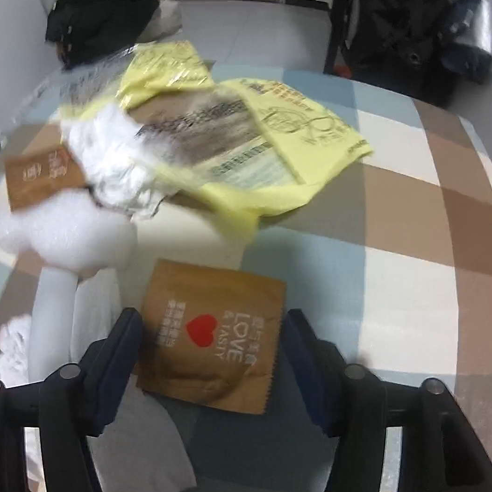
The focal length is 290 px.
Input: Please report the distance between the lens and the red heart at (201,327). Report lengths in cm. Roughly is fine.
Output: 11 centimeters
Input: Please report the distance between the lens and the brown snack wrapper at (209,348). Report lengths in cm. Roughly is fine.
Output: 11 centimeters
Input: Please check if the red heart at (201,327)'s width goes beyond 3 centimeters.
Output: no
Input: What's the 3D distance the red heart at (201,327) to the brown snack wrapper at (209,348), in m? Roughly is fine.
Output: 0.01 meters
